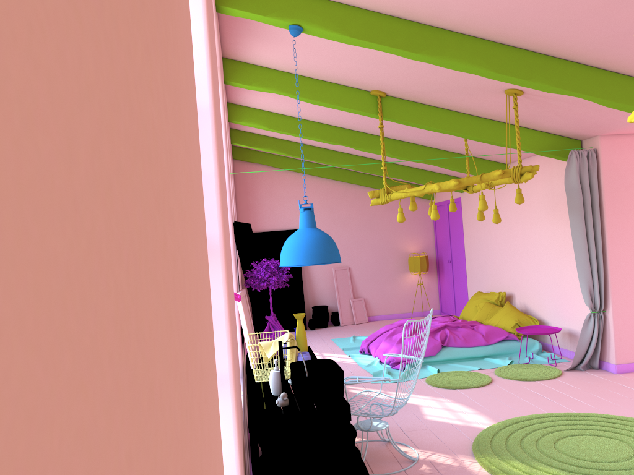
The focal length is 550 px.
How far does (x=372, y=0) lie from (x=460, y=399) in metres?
4.26

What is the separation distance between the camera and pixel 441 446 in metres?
4.84

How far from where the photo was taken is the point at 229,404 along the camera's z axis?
7.84ft

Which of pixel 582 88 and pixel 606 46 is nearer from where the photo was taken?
pixel 606 46

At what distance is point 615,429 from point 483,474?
145 centimetres

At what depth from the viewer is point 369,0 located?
4451mm

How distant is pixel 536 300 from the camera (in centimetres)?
846

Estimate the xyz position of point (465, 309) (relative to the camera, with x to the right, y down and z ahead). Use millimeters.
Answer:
(2618, 1162, 9695)

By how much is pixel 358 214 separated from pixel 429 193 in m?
5.63

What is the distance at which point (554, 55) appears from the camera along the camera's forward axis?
482 cm

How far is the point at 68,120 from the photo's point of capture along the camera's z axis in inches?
9.7

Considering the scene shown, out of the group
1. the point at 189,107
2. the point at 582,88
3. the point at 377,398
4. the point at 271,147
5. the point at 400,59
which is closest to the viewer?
the point at 189,107

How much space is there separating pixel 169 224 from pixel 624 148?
743 centimetres

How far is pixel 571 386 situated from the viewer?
6.33 metres

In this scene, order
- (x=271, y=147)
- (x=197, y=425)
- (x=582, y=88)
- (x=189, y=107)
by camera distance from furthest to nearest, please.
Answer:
(x=271, y=147) → (x=582, y=88) → (x=189, y=107) → (x=197, y=425)

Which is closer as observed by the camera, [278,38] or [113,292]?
[113,292]

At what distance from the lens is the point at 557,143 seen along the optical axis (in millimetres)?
6998

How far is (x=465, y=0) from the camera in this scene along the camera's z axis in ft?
13.7

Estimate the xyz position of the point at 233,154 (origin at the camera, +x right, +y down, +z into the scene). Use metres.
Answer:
(-1.83, -1.95, 11.95)

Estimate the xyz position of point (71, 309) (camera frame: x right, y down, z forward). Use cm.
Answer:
(-10, 3, 23)

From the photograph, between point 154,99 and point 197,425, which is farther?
point 197,425

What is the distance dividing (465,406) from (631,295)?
267 centimetres

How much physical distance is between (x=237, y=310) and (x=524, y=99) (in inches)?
151
